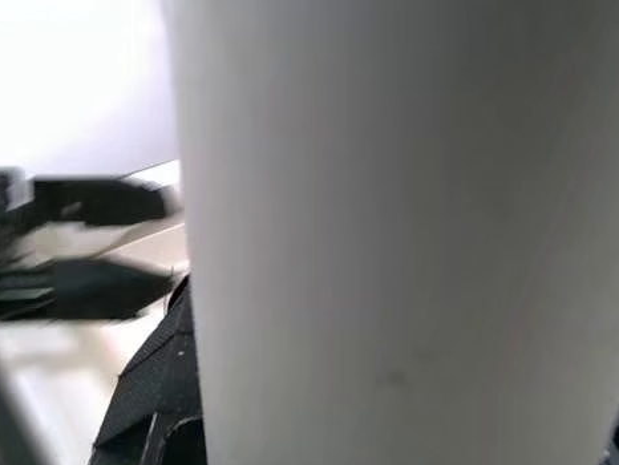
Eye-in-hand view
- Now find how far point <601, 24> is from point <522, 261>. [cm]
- 2.0 centimetres
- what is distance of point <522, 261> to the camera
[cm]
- 4.8 centimetres
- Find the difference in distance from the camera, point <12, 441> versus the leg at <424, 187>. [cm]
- 23.9 centimetres
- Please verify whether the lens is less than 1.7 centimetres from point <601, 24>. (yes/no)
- No
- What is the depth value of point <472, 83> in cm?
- 4.1 centimetres
